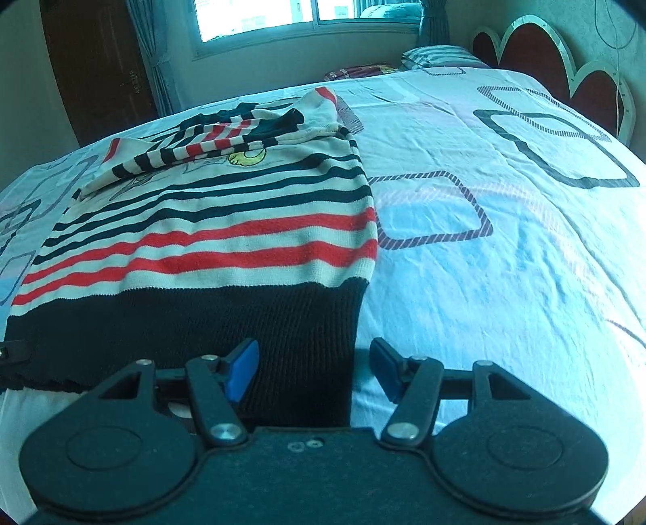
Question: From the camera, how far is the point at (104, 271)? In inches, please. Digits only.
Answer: 9.1

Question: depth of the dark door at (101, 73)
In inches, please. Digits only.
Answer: 56.0

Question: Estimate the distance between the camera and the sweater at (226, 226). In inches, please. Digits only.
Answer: 9.9

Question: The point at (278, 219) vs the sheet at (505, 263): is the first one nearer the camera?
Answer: no

